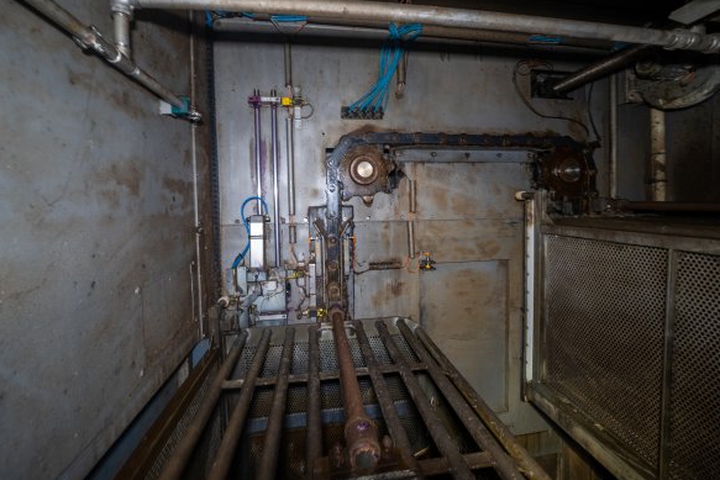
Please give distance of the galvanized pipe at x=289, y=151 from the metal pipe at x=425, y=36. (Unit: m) 1.01 m.
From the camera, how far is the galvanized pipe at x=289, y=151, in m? 1.83 m.
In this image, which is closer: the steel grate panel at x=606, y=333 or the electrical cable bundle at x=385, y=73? The steel grate panel.
